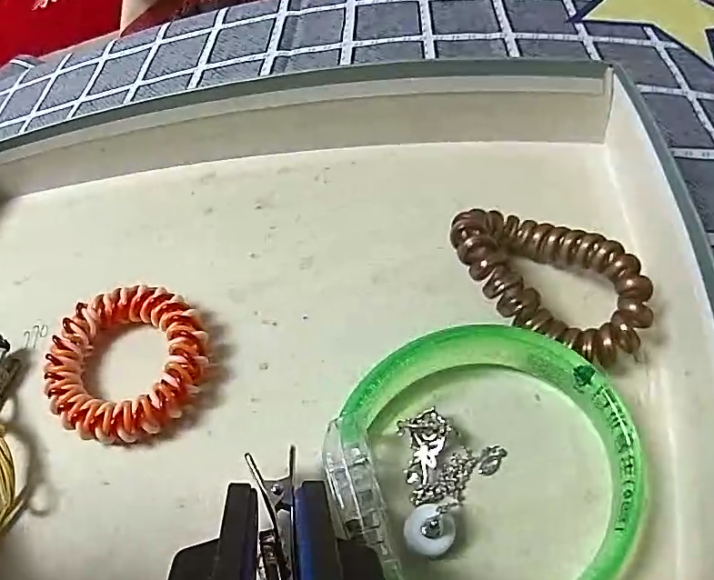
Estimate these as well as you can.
I need to know: is pixel x=120, y=474 over 0.085 meters from the camera? Return a boolean. -> true
what is distance of the hair clip at x=277, y=559 to the camera -> 0.113 meters
Kindly provide the distance between pixel x=632, y=272 and the hair clip at x=277, y=559. -> 0.114 meters
